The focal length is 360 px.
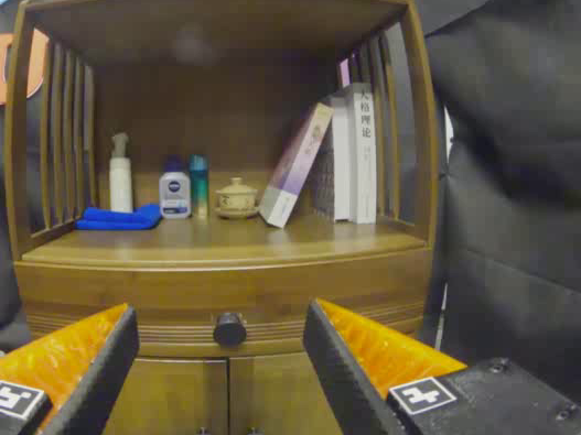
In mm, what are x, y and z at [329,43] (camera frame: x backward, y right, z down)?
(-580, 85, -361)

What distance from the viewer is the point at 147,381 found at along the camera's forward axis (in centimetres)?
39.3

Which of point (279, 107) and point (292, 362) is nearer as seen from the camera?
point (292, 362)

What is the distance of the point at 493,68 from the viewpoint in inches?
31.10

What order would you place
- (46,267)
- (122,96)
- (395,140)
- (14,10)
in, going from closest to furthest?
(46,267)
(395,140)
(122,96)
(14,10)

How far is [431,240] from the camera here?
17.57 inches

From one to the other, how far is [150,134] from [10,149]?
1.225 ft

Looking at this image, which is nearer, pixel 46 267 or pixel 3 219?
pixel 46 267

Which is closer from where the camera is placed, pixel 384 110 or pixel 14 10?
pixel 384 110

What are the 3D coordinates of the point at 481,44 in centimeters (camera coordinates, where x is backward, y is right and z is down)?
(-79.9, 59.1, -52.8)

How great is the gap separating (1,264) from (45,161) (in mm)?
801

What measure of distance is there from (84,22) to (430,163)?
0.531 m

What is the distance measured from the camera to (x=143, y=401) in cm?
39.7

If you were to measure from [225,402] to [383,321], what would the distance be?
0.803ft

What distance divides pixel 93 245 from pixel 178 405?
29.0 centimetres

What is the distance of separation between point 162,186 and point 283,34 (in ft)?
1.296

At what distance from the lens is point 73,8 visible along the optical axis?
31.5 cm

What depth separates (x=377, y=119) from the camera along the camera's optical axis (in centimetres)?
56.6

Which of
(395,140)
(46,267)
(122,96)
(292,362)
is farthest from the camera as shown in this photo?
(122,96)

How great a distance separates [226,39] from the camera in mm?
528

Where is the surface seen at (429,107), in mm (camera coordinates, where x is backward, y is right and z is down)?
(-415, 187, -153)

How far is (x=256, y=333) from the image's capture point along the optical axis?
1.352 feet

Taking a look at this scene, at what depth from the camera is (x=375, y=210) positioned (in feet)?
1.967
